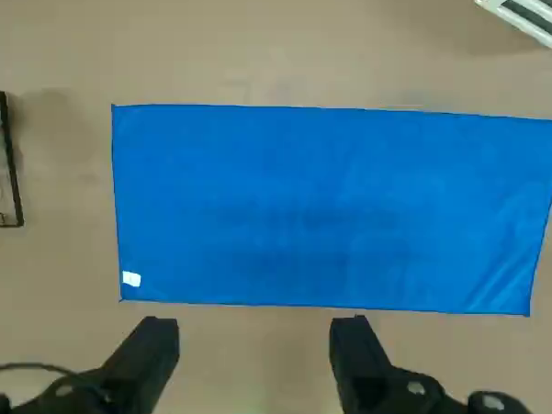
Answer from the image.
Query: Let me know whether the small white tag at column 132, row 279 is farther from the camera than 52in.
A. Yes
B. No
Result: B
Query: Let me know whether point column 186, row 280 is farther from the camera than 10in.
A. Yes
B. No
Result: A
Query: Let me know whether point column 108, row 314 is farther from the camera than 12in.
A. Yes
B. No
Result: A
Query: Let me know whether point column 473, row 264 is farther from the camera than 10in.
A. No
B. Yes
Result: B
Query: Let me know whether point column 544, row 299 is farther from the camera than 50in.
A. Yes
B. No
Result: B
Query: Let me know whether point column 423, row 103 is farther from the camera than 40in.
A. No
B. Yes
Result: A
